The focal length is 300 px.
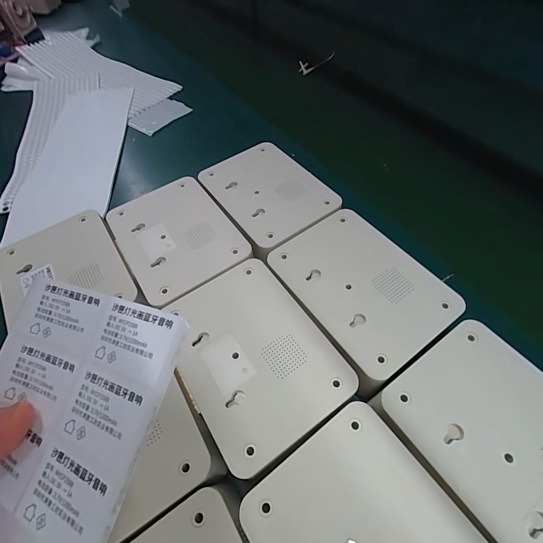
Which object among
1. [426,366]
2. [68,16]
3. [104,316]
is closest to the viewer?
[104,316]

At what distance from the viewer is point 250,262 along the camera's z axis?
26.7 cm

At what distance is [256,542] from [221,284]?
0.172 metres

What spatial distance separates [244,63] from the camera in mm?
701

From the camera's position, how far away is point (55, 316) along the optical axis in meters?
0.143

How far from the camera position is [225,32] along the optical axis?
2.332 ft

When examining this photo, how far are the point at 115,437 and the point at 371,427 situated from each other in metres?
0.151

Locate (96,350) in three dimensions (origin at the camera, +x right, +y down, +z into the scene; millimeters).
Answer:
(-77, 35, 131)

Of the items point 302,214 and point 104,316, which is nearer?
point 104,316

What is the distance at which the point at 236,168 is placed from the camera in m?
0.341

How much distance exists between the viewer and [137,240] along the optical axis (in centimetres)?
29.1

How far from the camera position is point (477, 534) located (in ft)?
0.527

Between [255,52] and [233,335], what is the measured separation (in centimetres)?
71.2

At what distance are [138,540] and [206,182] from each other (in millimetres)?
296

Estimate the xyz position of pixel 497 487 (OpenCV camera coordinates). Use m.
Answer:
(0.129, 0.123, 0.171)

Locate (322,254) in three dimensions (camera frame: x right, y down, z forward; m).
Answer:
(0.045, -0.015, 0.265)

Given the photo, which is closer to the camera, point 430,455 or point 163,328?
point 163,328

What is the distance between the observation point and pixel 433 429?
0.189 metres

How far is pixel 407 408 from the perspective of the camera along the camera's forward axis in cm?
19.7

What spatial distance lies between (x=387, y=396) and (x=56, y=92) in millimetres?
751

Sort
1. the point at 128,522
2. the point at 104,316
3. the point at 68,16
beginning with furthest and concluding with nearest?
the point at 68,16
the point at 128,522
the point at 104,316

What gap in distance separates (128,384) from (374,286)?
193 mm
